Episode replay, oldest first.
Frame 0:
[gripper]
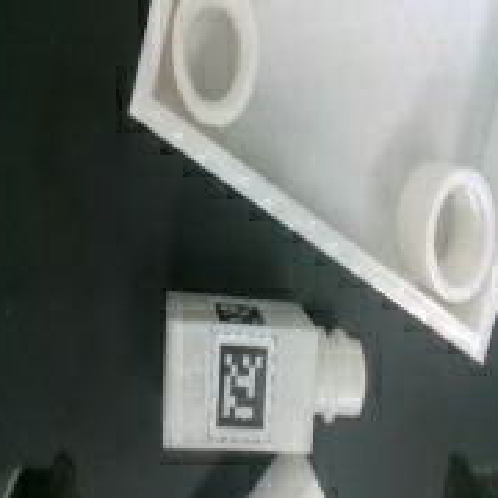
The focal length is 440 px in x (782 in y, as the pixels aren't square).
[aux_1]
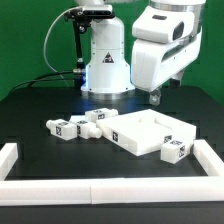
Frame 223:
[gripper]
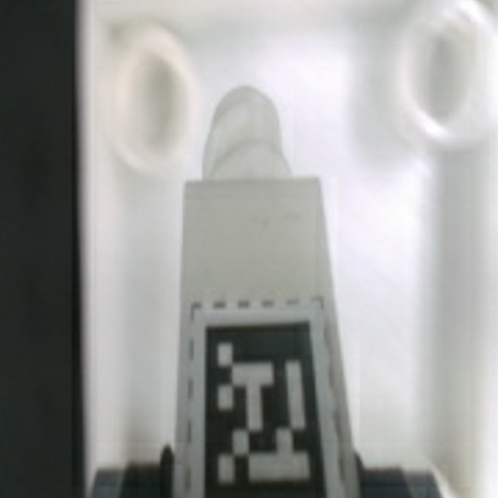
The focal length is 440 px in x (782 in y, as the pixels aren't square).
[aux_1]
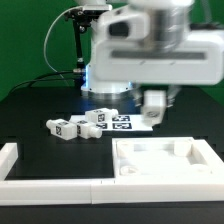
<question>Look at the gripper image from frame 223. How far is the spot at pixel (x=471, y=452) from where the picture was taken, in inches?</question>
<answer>approx. 7.9 in</answer>
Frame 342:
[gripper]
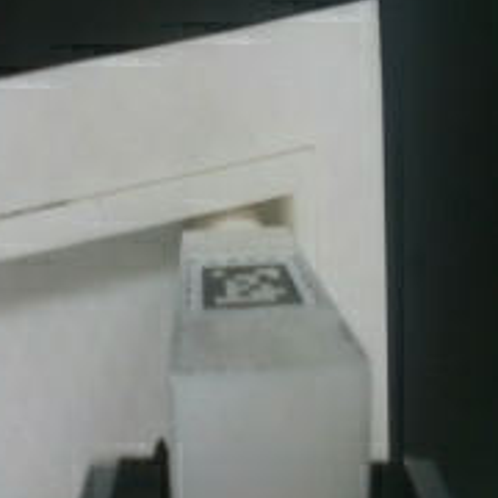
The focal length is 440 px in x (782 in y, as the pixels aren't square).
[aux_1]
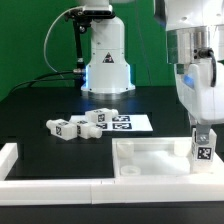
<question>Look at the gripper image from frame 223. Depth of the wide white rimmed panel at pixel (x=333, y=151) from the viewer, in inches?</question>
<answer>approx. 7.7 in</answer>
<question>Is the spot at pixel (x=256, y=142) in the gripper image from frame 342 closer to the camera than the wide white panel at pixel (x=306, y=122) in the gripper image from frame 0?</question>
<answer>yes</answer>
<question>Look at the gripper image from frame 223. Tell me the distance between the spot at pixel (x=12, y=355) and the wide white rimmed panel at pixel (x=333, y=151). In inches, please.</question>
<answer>approx. 6.1 in</answer>
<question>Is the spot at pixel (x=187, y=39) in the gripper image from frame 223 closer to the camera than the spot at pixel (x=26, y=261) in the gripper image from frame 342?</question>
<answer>no</answer>
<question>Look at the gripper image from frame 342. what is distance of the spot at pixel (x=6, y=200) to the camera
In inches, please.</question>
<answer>approx. 4.6 in</answer>
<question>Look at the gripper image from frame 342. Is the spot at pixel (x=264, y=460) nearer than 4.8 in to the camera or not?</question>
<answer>yes</answer>
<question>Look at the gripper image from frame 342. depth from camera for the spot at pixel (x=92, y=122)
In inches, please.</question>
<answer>approx. 4.6 in</answer>
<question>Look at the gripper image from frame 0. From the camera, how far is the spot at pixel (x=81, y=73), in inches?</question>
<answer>approx. 7.2 in</answer>
